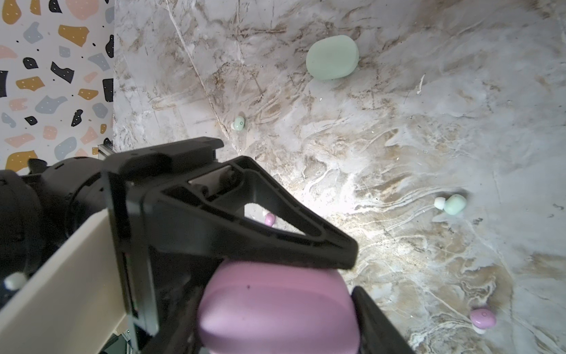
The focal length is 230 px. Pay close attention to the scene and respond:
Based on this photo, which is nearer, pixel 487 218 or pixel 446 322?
pixel 487 218

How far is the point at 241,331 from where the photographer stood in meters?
0.077

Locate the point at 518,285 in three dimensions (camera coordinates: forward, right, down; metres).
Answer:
(0.238, 0.236, 0.102)

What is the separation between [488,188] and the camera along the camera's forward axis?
234mm

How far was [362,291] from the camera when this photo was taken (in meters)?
0.091

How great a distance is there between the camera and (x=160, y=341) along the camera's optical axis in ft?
0.220

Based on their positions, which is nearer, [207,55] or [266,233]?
[266,233]

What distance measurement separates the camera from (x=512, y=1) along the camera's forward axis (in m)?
0.200

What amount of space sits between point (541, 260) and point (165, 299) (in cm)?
32.4

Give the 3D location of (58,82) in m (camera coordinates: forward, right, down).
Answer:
(0.503, -0.513, -0.203)

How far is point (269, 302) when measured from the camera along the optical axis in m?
0.076

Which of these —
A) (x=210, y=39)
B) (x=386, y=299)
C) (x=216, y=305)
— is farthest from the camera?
(x=210, y=39)

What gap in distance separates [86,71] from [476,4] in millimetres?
739

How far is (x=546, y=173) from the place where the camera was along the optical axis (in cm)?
21.2

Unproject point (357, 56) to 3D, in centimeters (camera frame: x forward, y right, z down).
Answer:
(25.3, 8.3, -12.6)

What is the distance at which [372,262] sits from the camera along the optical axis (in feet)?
1.006

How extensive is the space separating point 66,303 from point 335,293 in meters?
0.093

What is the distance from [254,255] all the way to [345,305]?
0.035m

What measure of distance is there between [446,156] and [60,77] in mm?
753

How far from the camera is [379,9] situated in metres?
0.248

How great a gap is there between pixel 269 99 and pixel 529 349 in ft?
1.293

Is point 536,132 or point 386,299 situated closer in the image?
point 536,132

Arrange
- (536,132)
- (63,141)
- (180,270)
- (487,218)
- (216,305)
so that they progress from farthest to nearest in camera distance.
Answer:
(63,141)
(487,218)
(536,132)
(180,270)
(216,305)
